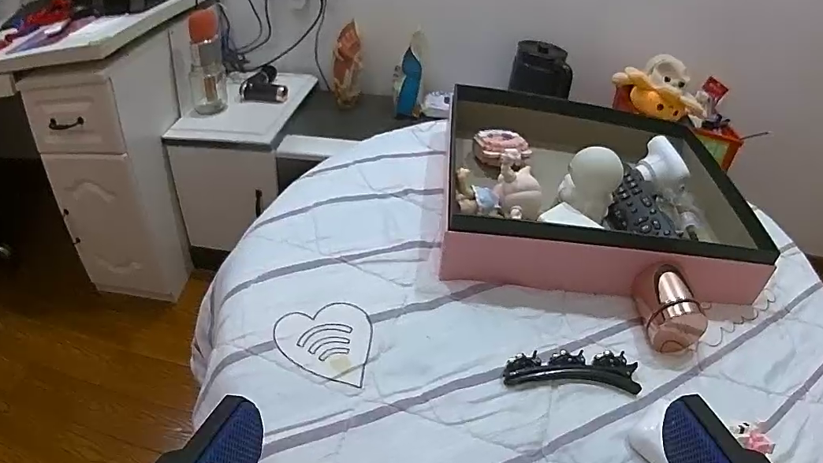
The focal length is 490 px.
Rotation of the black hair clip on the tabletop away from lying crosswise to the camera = 6 deg
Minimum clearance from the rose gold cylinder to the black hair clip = 3 centimetres
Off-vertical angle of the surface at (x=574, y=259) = 5 deg
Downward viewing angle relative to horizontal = 39 deg
